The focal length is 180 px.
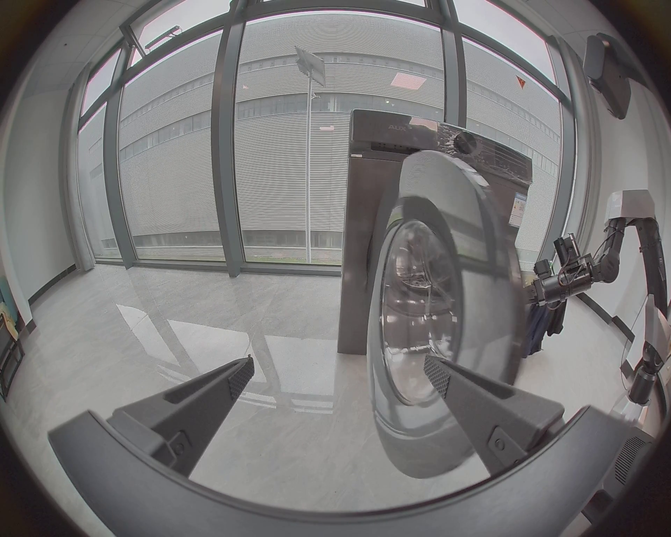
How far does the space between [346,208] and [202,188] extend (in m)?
1.25

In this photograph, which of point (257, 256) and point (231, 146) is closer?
point (231, 146)

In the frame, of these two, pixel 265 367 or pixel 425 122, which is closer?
pixel 425 122

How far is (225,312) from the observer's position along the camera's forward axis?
91.0 centimetres

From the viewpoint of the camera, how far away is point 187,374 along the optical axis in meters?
0.54

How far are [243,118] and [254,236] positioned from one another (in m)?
0.84

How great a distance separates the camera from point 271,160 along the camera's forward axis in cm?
103.7

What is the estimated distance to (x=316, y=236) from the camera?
1264mm

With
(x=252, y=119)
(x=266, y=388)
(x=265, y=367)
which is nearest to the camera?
(x=266, y=388)

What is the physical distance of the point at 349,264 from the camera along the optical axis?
522 millimetres

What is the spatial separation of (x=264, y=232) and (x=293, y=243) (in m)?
0.23

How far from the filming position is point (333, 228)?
1.23 meters

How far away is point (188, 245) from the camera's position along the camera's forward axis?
1285 mm

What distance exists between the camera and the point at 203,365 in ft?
1.97

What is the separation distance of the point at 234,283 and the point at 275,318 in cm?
51.4

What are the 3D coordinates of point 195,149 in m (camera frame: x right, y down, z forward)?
(-0.994, -0.848, 0.948)

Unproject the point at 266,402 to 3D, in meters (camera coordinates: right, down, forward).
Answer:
(-0.234, 0.459, 0.514)

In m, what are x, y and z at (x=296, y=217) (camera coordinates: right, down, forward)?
(-0.261, -0.349, 1.208)

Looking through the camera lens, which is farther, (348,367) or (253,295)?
(253,295)

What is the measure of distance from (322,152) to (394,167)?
811mm

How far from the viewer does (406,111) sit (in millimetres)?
865

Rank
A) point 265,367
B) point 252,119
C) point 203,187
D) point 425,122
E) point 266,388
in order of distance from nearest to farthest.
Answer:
1. point 425,122
2. point 266,388
3. point 265,367
4. point 252,119
5. point 203,187

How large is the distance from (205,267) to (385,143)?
1539 mm
